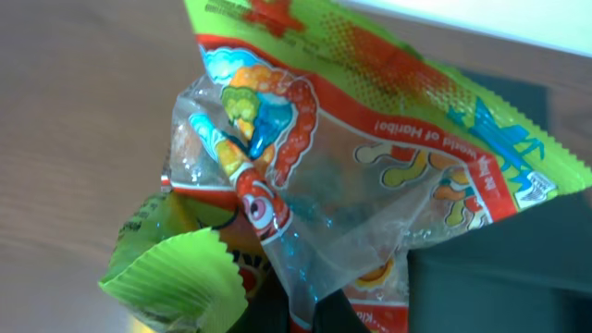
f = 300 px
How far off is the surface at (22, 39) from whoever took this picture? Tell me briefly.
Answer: From the viewpoint of this photo, the surface at (22, 39) is 31.3 centimeters away.
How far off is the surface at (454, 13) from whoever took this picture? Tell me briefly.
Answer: From the viewpoint of this photo, the surface at (454, 13) is 38.4 centimeters away.
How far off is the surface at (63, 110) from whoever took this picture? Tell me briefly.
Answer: From the viewpoint of this photo, the surface at (63, 110) is 30.0 centimeters away.
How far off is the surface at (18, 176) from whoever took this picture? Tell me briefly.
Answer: From the viewpoint of this photo, the surface at (18, 176) is 28.1 centimeters away.
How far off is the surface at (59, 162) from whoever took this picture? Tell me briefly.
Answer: From the viewpoint of this photo, the surface at (59, 162) is 28.8 centimeters away.
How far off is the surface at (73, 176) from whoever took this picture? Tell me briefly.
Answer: From the viewpoint of this photo, the surface at (73, 176) is 28.7 centimeters away.
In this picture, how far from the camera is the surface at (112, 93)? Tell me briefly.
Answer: Measured from the camera, the surface at (112, 93) is 31.1 centimeters away.
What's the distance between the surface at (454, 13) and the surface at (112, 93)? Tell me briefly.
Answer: The estimated distance from the surface at (112, 93) to the surface at (454, 13) is 42.1 centimeters.
